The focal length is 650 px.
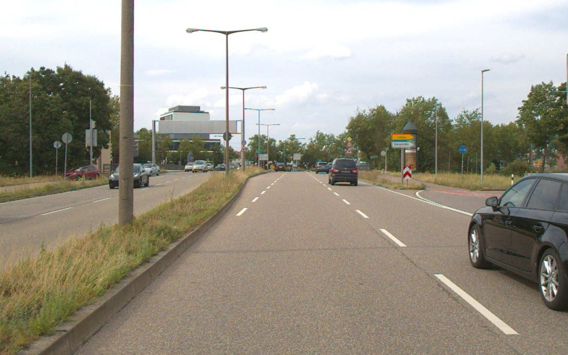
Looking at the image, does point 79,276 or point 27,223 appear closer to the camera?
point 79,276

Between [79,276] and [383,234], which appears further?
[383,234]

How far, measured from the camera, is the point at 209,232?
13403mm

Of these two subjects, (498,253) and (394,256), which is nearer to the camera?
(498,253)

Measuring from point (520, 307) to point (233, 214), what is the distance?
11811 millimetres

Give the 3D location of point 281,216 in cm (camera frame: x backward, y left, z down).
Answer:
(-1745, 6, 101)

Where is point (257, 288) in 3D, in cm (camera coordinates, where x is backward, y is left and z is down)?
(-777, 31, 126)

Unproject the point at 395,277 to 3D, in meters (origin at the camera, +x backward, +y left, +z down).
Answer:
(-8.60, -1.48, 1.26)

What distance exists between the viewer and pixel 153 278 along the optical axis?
7982mm

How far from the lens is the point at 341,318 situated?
6314mm

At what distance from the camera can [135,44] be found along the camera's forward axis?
10.2m

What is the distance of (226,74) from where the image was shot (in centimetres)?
4477

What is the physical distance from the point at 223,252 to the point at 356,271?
2618mm

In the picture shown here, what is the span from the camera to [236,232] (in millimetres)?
13544

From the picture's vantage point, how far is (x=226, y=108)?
44.8 metres

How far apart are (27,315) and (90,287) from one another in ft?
3.13

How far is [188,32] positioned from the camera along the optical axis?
44915 mm

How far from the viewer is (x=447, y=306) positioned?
22.6ft

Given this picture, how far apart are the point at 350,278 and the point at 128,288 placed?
300cm

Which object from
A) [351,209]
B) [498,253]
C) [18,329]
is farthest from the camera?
[351,209]

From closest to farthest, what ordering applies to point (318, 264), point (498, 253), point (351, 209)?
point (498, 253) < point (318, 264) < point (351, 209)

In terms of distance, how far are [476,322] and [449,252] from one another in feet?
15.8

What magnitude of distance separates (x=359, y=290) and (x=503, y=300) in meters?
1.63
